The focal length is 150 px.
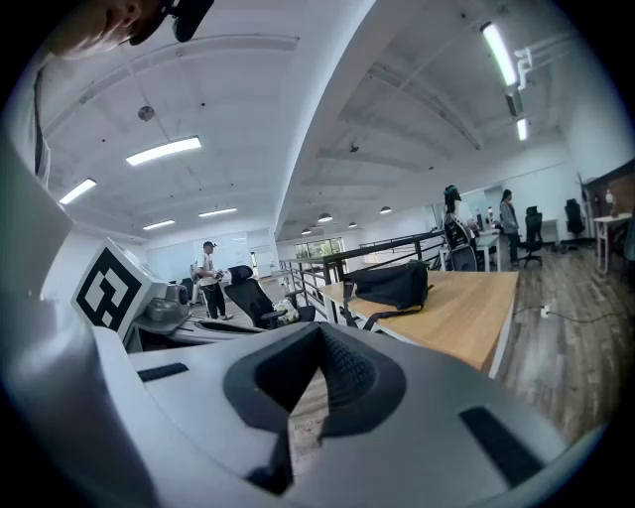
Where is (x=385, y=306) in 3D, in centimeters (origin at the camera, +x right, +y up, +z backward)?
(31.7, -27.1, -65.6)

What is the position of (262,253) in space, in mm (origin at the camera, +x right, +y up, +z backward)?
(-2185, -157, -5562)

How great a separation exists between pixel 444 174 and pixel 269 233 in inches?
287.26

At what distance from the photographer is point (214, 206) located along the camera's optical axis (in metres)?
4.931

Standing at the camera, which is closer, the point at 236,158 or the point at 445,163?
the point at 236,158

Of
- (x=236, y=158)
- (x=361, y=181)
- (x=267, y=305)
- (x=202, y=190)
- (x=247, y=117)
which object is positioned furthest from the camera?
(x=361, y=181)

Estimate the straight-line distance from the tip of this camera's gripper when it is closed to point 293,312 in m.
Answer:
1.399

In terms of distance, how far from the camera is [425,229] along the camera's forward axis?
5.704 metres

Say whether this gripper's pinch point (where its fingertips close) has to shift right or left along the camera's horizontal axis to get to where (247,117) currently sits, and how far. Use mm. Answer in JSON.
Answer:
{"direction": "left", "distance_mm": 1285}

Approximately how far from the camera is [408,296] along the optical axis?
0.565 meters

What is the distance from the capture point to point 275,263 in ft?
18.606

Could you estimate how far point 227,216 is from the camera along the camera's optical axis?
16.597ft

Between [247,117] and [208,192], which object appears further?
[208,192]

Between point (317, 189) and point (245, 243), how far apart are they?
132.81 inches

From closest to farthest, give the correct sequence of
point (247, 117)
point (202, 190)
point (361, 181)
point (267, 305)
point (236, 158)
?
point (267, 305), point (247, 117), point (236, 158), point (202, 190), point (361, 181)

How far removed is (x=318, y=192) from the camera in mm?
5505

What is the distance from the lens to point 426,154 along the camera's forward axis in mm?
3857

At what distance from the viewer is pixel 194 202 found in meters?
4.319

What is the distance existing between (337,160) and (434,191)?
422.7 centimetres

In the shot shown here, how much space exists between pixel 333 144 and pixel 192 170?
12.076 feet

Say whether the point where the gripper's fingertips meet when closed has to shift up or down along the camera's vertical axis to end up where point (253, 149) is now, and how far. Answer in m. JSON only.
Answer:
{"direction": "up", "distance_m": 2.373}

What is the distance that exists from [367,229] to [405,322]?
7.148 meters

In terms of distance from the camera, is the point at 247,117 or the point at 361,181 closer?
the point at 247,117

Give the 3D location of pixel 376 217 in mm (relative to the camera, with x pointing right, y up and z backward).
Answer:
(2814, 1552, -6978)

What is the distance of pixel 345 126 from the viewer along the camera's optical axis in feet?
8.960

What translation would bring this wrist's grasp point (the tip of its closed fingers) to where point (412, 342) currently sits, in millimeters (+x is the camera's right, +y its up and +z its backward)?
(308, -249, -285)

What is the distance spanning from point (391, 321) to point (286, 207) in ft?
10.290
